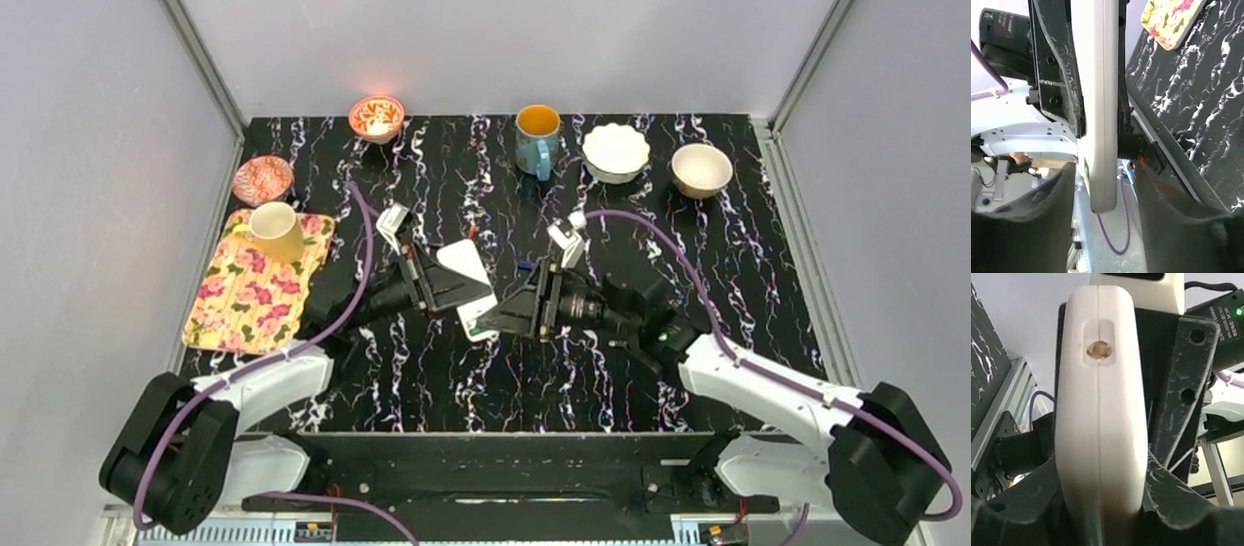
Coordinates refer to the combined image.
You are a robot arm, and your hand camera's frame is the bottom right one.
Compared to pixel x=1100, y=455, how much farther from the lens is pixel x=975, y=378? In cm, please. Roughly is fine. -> around 51 centimeters
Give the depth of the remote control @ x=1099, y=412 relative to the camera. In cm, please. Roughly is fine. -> around 6 centimeters
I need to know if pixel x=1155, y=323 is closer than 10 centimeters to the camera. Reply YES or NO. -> NO
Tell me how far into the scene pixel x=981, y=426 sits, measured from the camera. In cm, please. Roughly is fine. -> around 56 centimeters
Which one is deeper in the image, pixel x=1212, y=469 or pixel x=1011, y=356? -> pixel x=1212, y=469
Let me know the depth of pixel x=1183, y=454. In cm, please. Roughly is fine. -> around 21 centimeters
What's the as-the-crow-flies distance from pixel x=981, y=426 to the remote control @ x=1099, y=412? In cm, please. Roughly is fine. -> around 53 centimeters
